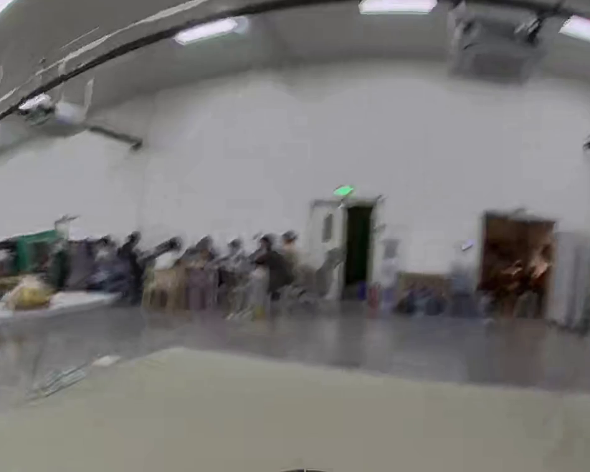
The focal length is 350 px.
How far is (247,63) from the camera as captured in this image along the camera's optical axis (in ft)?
25.343

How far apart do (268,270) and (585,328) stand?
570.5 centimetres

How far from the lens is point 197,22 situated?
384.2cm

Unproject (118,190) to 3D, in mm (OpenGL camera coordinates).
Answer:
(-4753, 1422, -8975)

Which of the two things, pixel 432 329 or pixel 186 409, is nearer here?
pixel 186 409

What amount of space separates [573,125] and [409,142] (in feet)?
12.239

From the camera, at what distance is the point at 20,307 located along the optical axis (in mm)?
988

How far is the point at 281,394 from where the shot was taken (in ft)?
3.460

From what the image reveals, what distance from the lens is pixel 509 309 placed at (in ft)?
21.373

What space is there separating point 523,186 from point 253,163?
5.715 m

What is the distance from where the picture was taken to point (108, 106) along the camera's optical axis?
370.90 inches

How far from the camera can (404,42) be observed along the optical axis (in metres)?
6.445

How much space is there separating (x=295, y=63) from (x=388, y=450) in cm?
824.0

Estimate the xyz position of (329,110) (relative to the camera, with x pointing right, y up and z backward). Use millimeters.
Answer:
(713, 2751, -7458)

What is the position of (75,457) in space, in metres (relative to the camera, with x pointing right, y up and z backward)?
(-0.500, -0.457, -0.577)

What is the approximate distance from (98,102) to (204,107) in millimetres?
3546

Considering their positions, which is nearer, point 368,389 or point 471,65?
point 368,389

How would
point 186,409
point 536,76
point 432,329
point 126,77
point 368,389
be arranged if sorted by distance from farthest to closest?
point 126,77 → point 536,76 → point 432,329 → point 368,389 → point 186,409

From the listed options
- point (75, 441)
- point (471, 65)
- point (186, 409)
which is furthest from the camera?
point (471, 65)

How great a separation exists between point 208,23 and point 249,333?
387.6 centimetres

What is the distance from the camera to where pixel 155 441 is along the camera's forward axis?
703 millimetres

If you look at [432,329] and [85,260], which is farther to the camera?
[85,260]

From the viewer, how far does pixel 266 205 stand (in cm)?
773.8
